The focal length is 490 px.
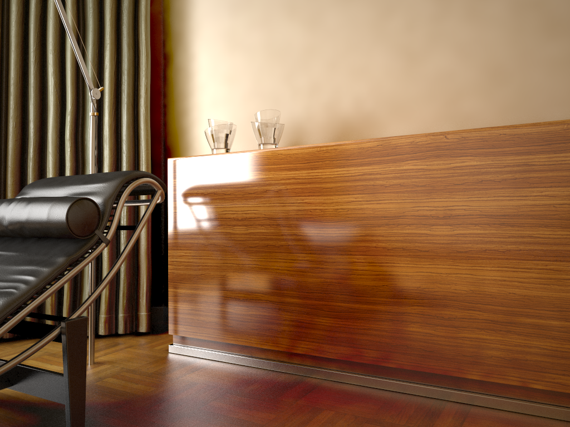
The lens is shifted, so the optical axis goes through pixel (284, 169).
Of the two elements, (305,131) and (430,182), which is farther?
(305,131)

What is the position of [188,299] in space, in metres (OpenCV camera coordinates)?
(-0.43, 0.59, 2.20)

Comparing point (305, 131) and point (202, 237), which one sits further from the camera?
point (305, 131)

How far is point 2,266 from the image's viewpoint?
5.10ft

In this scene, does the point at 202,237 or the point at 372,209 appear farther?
the point at 202,237

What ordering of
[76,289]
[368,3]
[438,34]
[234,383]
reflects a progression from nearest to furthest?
[234,383]
[438,34]
[368,3]
[76,289]

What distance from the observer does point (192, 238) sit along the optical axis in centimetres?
221

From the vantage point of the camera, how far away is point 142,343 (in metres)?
2.43

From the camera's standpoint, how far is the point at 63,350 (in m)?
1.42

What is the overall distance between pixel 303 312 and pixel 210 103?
136 cm

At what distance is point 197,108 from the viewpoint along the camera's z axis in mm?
2818

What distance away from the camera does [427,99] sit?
215 cm

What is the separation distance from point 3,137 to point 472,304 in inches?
95.4

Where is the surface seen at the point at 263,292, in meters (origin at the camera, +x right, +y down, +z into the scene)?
(-0.09, 0.50, 2.00)

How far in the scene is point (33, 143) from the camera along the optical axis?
2597 mm

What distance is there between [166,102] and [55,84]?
0.60m

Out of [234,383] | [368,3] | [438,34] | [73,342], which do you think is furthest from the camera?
[368,3]

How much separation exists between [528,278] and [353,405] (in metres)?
0.69

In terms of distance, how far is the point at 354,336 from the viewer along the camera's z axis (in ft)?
5.89

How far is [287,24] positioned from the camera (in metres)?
2.54

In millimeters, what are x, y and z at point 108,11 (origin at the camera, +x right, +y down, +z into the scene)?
(-972, -869, 2713)

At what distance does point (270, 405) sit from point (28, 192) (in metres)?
1.18

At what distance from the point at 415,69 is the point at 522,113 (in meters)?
0.48
